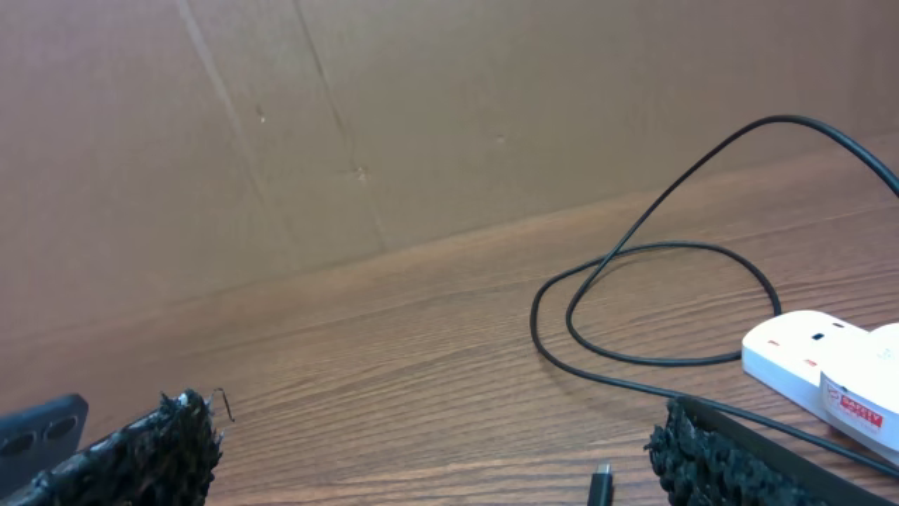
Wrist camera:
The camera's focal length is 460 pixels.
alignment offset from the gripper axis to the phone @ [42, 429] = left 0.188 m / down 0.092 m
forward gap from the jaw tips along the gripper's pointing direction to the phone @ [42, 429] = 0.084 m
